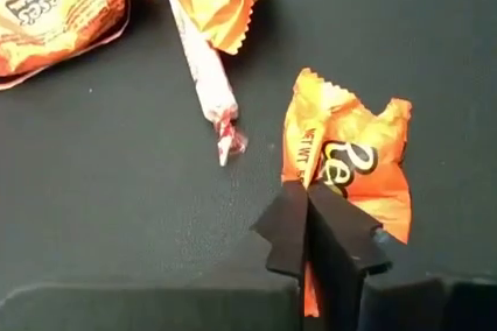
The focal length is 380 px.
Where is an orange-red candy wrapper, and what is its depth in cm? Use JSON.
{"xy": [343, 141], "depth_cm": 11.2}
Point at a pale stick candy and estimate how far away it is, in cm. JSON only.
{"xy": [218, 105], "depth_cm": 13.1}
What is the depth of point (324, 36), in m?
0.154
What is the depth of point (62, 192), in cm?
12.9
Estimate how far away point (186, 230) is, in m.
0.123
